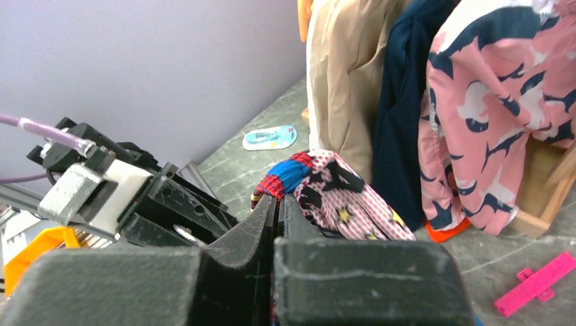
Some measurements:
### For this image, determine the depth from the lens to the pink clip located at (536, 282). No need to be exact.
Around 49 cm.

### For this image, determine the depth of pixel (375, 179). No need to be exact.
Around 56 cm.

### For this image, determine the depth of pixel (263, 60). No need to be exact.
Around 86 cm.

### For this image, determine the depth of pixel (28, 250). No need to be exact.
Around 84 cm.

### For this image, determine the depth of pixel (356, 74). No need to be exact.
Around 39 cm.

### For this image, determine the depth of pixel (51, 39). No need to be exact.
Around 55 cm.

